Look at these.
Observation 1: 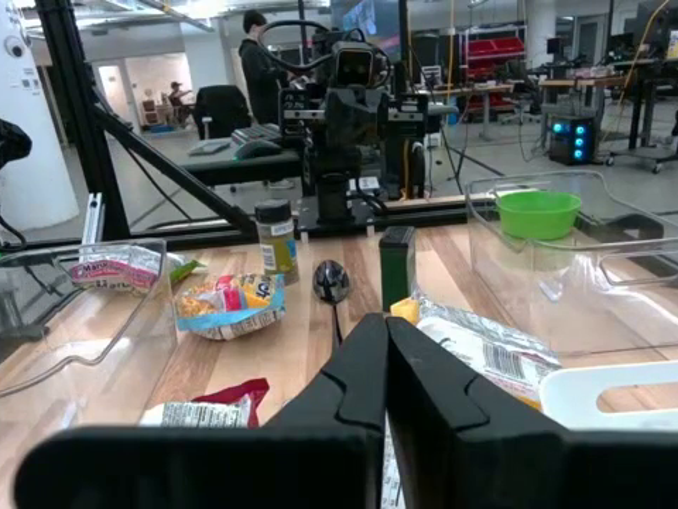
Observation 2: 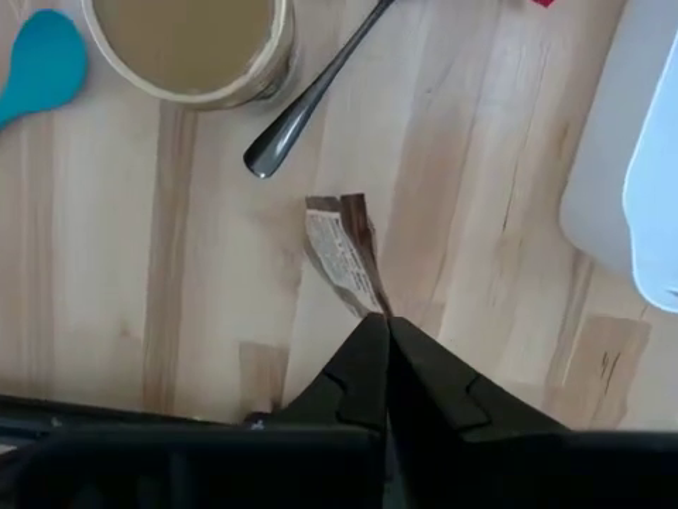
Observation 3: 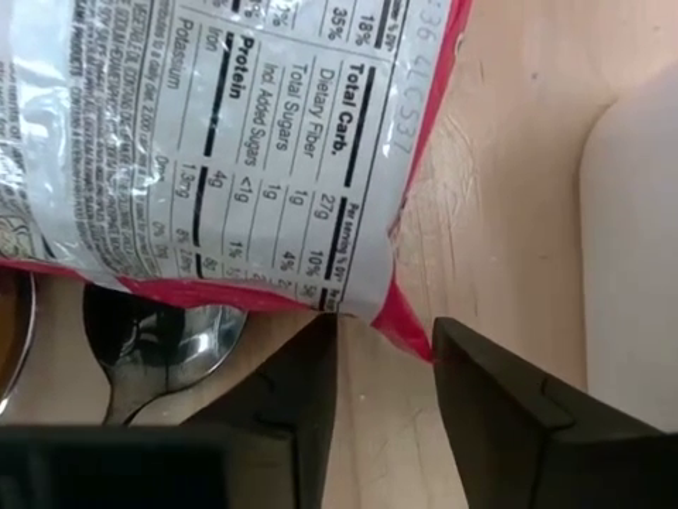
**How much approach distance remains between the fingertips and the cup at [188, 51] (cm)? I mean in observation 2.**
5.0 cm.

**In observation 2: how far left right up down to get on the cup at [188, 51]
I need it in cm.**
Left: 5.6 cm and up: 6.5 cm.

